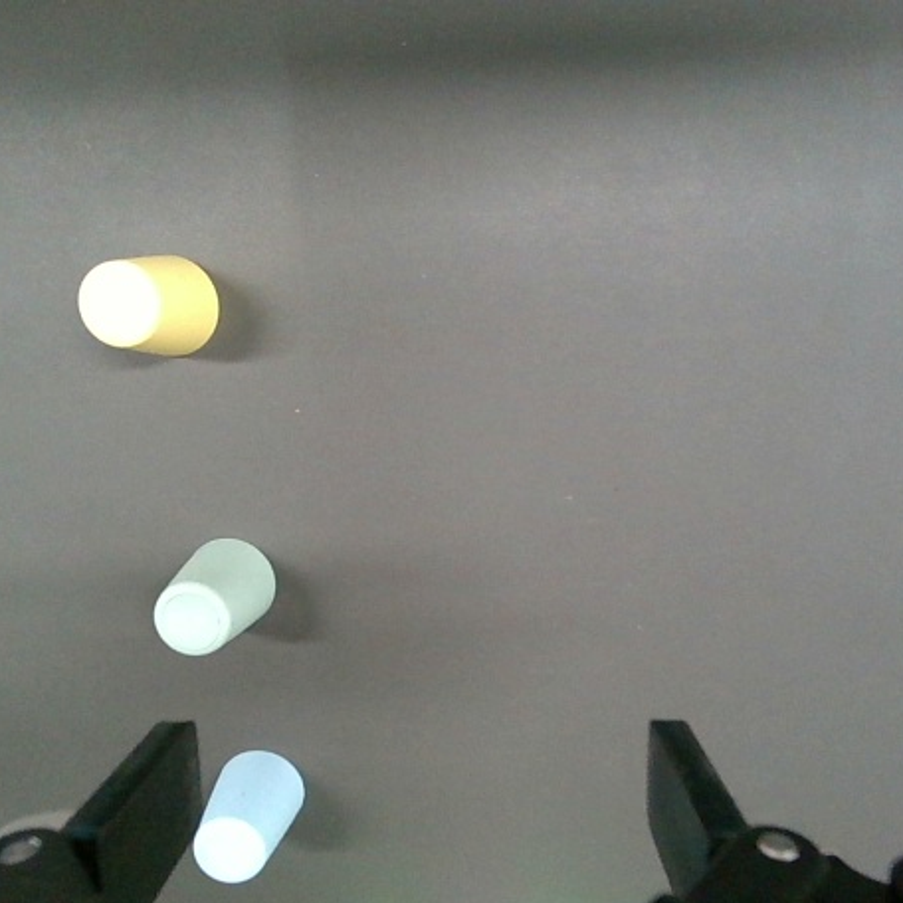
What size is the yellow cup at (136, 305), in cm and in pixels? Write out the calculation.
True size ≈ 10.1 cm
Endpoints: (80, 305), (218, 305)
Size in pixels = 218 - 80 = 138 px
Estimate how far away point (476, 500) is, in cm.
60.8
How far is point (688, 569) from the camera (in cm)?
61.3
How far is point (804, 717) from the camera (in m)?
0.64
